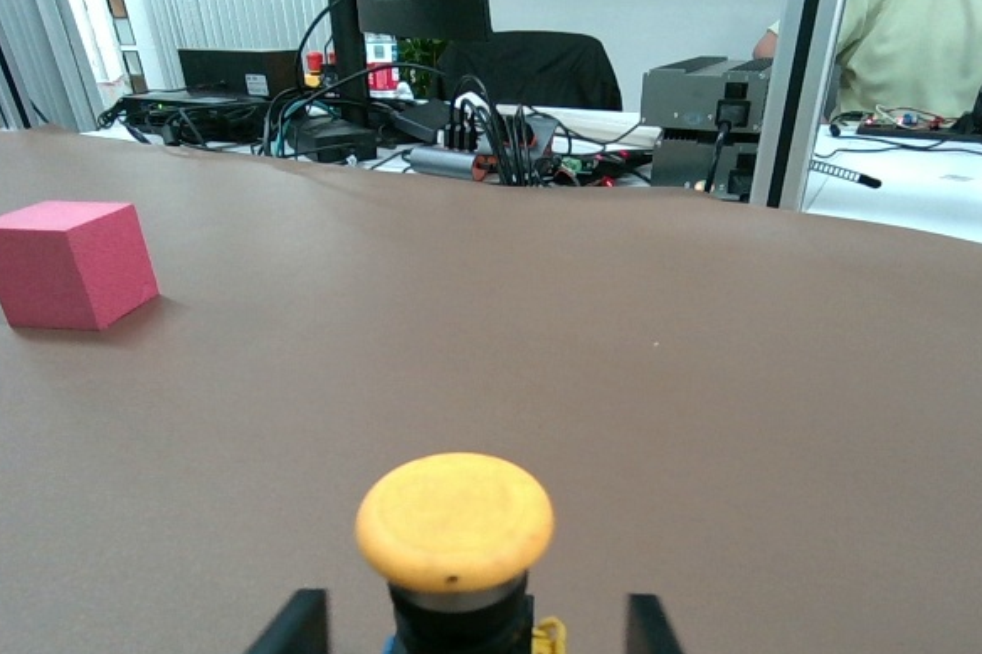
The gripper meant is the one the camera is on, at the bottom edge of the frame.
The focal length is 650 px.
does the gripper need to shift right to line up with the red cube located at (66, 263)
No

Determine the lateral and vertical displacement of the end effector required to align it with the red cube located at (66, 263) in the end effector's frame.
23.7 cm left and 11.8 cm up

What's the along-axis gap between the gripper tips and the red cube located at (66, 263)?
20.0 cm

